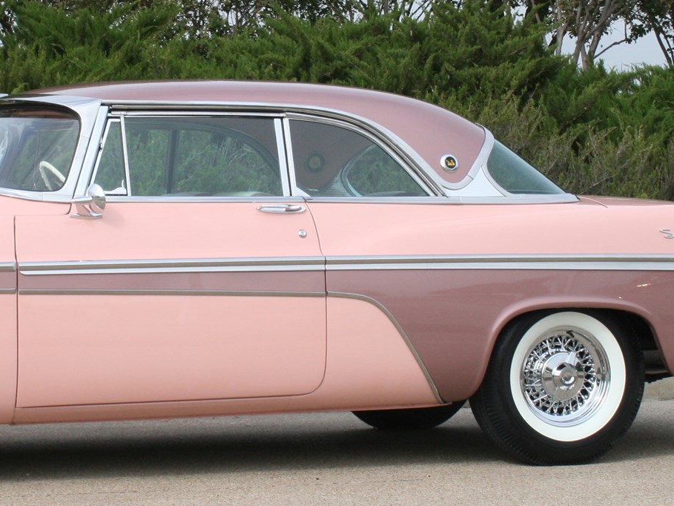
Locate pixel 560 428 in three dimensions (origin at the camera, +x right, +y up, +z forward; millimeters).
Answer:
(1017, -800, 7150)

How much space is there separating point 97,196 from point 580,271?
223cm

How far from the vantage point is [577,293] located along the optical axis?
23.0 ft

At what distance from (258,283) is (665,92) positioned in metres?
10.9

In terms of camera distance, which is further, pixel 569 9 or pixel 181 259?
pixel 569 9

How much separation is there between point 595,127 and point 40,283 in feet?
31.7

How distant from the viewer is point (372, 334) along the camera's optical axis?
22.0ft

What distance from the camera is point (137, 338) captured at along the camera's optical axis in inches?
251

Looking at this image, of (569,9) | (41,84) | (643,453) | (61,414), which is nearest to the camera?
(61,414)

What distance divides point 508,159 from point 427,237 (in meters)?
0.78

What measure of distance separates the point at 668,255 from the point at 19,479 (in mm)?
3110

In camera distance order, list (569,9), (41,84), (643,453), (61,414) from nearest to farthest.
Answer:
(61,414) → (643,453) → (41,84) → (569,9)

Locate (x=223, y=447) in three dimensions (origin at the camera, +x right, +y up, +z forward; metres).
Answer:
(-0.57, -0.97, 7.68)

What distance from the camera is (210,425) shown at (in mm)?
8353

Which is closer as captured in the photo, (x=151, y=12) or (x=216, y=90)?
(x=216, y=90)

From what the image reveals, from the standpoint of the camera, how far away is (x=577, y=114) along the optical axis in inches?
590

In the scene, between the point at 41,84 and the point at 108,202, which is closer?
the point at 108,202

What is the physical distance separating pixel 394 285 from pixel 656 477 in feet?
4.78

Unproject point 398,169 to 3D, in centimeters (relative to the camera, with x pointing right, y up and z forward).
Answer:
(28, 38, 703)

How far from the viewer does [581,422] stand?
7184mm

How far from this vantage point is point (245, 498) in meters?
6.34

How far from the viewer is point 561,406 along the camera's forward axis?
23.5 feet

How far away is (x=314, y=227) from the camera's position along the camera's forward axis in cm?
672
